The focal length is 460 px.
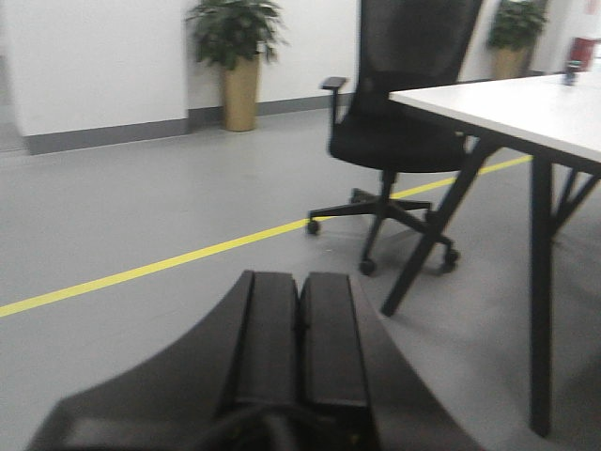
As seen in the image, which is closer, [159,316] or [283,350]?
[283,350]

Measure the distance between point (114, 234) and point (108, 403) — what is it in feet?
6.487

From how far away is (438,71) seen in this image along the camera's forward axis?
1.682 m

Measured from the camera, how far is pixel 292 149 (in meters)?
3.159

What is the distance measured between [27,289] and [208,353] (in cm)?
170.3

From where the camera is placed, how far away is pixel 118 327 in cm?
140.4

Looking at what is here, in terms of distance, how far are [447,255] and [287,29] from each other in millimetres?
2385

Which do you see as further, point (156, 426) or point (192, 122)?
point (192, 122)

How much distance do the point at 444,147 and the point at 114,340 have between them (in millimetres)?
1219

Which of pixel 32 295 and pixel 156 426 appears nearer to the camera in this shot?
pixel 156 426

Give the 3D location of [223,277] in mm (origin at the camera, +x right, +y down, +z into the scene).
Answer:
(-246, 266, 1682)

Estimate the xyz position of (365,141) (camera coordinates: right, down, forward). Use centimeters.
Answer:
(26.0, -21.9, 161.6)

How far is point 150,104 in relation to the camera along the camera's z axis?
3036 millimetres

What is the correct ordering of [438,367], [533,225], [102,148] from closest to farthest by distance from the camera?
[533,225] < [438,367] < [102,148]

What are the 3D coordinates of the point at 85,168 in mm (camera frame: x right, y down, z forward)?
(-1133, -198, 2579)

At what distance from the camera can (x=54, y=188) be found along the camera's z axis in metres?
2.299

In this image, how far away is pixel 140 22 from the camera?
9.294 feet

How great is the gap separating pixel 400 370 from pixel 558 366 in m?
1.540

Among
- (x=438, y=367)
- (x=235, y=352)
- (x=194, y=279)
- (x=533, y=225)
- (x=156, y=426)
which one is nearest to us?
(x=156, y=426)

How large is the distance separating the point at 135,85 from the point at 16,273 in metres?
1.663

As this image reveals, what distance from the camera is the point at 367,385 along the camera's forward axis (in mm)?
81

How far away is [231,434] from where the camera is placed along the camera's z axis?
2.67 inches

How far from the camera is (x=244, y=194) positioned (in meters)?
2.393
